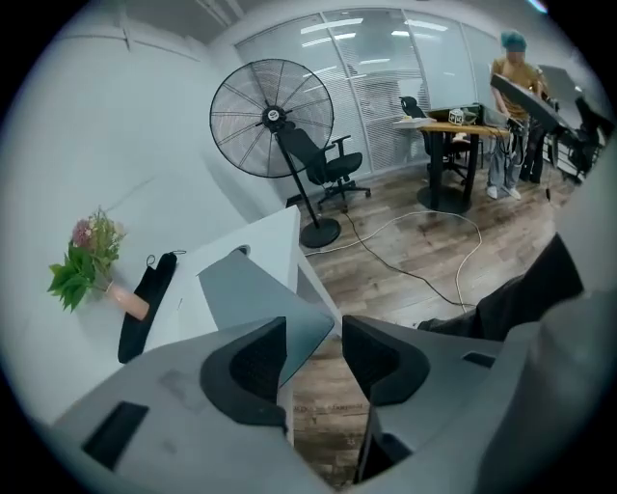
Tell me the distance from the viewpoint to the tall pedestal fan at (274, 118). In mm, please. 678 mm
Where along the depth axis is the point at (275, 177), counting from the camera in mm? 910 mm
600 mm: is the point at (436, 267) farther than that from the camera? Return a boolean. true
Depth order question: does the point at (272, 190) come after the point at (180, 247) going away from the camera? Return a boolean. true
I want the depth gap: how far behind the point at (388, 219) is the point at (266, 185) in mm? 368 mm
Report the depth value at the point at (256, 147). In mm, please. 771 mm
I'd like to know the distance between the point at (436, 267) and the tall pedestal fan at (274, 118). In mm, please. 1350 mm
